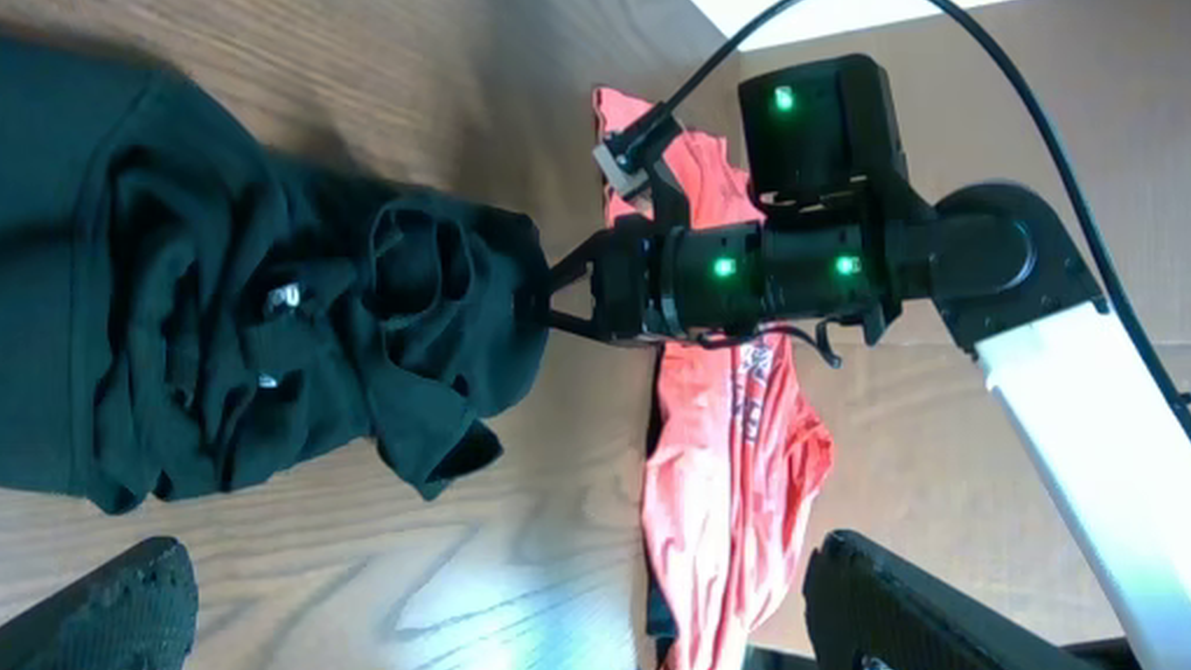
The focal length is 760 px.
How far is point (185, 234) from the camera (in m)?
0.30
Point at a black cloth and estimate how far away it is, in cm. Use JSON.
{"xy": [89, 365], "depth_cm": 28.2}
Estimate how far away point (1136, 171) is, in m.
0.82
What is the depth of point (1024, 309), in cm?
31.3
